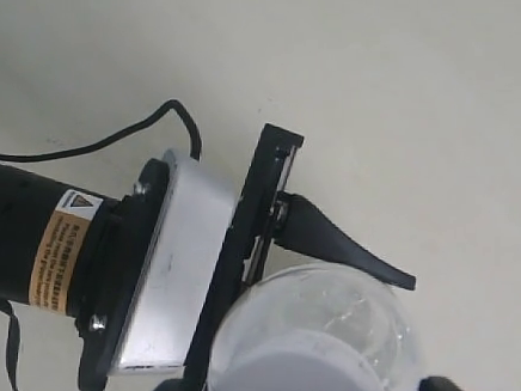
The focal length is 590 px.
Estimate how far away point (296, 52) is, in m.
0.419
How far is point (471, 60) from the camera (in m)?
0.399
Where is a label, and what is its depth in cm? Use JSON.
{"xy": [68, 224], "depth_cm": 24.3}
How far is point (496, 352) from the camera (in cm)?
33.3
